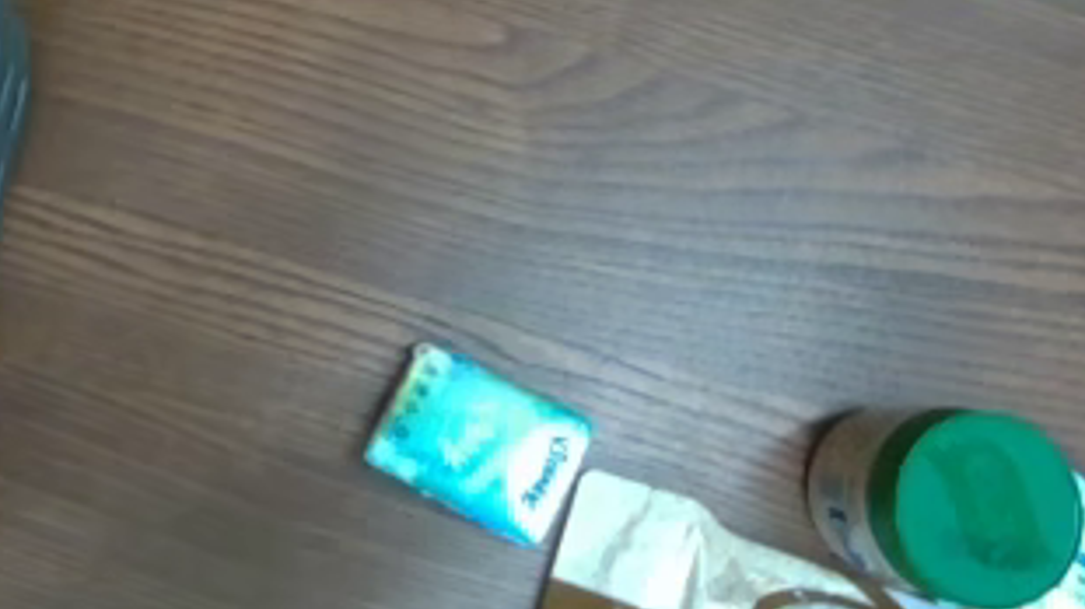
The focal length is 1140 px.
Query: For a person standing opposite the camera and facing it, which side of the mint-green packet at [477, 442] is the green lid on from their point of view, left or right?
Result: Left
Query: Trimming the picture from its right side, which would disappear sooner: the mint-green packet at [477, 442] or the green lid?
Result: The green lid
